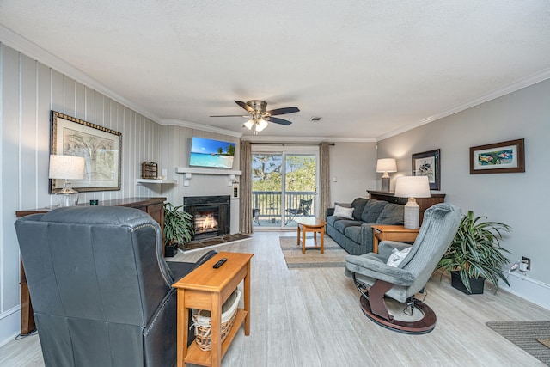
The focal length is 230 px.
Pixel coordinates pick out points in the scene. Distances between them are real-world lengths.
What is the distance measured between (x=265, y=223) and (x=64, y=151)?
439cm

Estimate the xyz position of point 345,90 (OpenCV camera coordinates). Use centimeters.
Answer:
(89, -116, 293)

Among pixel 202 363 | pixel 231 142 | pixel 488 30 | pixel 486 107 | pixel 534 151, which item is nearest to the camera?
pixel 202 363

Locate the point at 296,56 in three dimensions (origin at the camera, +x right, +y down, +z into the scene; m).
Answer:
(0.19, -1.15, 2.12)

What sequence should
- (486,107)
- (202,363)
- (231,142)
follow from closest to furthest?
(202,363) → (486,107) → (231,142)

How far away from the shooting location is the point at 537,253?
2453 millimetres

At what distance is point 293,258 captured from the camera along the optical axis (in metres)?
3.75

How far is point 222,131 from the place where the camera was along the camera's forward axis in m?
5.05

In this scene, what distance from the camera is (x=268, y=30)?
176 cm

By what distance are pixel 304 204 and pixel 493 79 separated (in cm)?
416

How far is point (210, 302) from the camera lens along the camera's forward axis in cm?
131

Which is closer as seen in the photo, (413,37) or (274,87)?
(413,37)

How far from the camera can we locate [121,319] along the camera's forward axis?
3.81 feet

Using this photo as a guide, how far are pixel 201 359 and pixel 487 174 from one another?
3.71 m

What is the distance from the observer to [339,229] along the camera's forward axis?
446 cm

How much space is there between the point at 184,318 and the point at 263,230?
4540 mm

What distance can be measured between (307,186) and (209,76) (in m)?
3.95

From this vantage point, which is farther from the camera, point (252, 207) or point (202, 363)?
point (252, 207)

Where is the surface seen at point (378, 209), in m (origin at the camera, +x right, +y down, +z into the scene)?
(1.91, 0.48, 4.33)

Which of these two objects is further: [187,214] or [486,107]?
[187,214]

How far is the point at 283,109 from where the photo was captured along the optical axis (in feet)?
9.92

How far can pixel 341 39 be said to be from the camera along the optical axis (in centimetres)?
186

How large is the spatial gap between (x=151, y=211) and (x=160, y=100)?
1.57 metres
